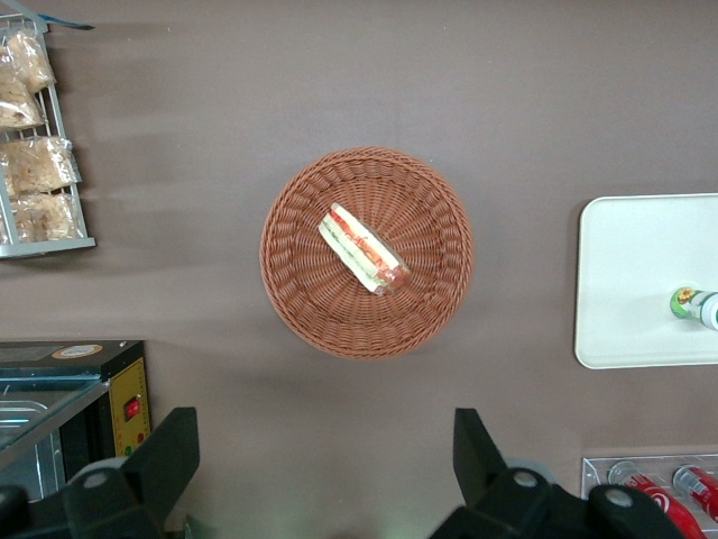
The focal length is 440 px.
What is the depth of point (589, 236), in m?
0.62
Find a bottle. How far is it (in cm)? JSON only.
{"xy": [698, 305], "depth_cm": 59.6}
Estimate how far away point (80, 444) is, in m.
0.52
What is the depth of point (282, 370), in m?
0.65
